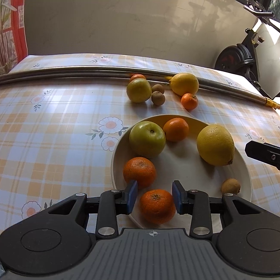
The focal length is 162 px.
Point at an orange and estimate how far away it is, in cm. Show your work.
Position in the image: (176, 129)
Edges: (172, 118), (180, 141)
Span in pixels = √((180 − 172)² + (141 − 118)²) = 24 px
True span ≈ 3.7 cm
Distance = focal length × true span ÷ span in pixels = 162 × 3.7 ÷ 24 = 25.0 cm
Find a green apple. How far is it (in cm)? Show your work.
Position in the image: (147, 139)
Edges: (130, 132), (164, 146)
Span in pixels = √((164 − 130)² + (146 − 132)²) = 37 px
True span ≈ 4.9 cm
Distance = focal length × true span ÷ span in pixels = 162 × 4.9 ÷ 37 = 21.5 cm
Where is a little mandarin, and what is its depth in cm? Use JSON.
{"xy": [189, 100], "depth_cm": 31.6}
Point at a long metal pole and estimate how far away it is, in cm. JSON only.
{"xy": [71, 72], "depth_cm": 31.5}
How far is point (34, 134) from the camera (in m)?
0.215
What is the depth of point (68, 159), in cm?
20.4
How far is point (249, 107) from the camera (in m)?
0.415
